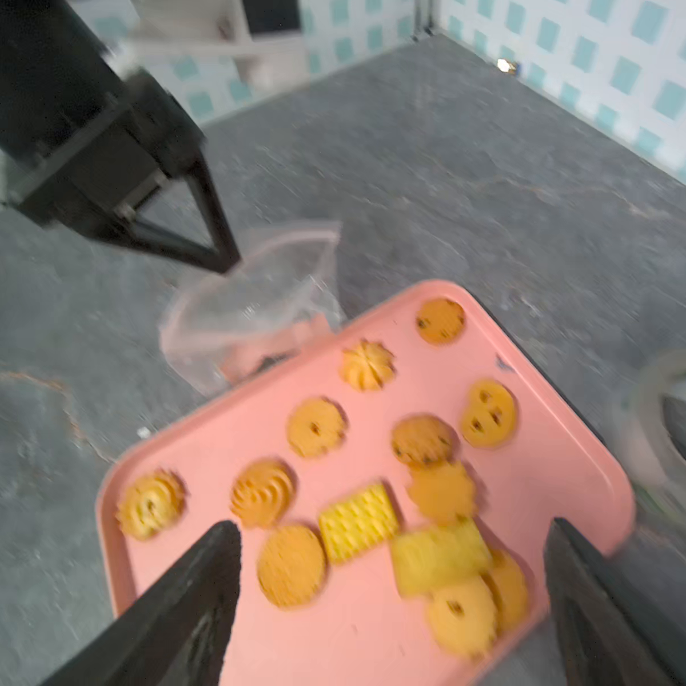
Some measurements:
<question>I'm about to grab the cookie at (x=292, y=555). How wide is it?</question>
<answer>1.6 inches</answer>
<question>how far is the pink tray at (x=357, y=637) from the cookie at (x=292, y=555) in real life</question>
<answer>2.2 inches</answer>
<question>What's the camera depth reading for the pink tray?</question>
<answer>8.8 inches</answer>
